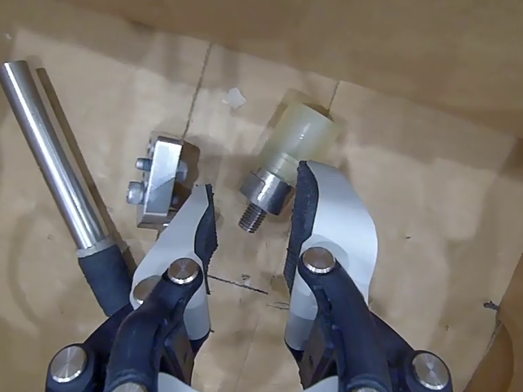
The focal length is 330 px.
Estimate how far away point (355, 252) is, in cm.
8.8
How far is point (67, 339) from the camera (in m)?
0.174
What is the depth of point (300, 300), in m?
0.081
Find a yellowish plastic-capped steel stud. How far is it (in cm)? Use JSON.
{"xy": [292, 142], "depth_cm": 13.8}
